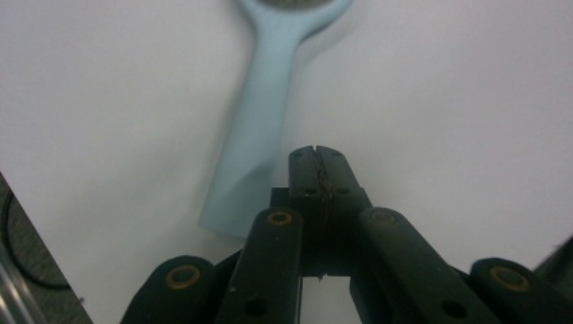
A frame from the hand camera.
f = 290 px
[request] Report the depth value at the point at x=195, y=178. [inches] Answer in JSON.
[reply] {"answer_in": 6.2}
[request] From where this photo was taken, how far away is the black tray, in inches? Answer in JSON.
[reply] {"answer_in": null}
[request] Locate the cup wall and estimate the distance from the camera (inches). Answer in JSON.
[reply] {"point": null, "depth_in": null}
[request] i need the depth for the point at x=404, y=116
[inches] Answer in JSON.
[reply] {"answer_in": 6.3}
